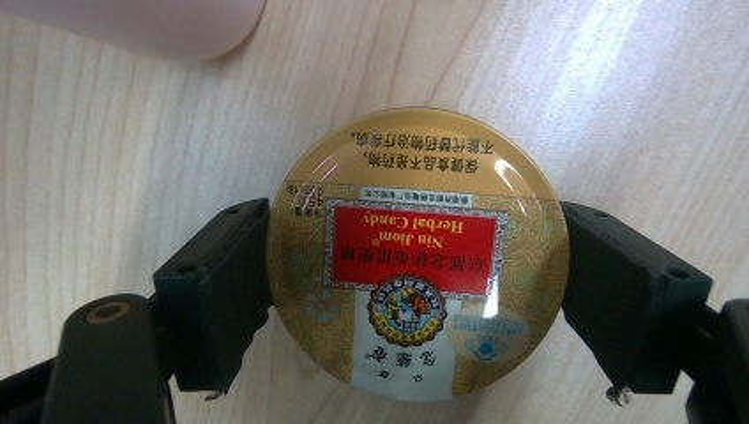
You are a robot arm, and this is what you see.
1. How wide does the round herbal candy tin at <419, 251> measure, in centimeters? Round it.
7 centimeters.
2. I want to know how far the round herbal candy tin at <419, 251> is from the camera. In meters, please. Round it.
0.08 meters.
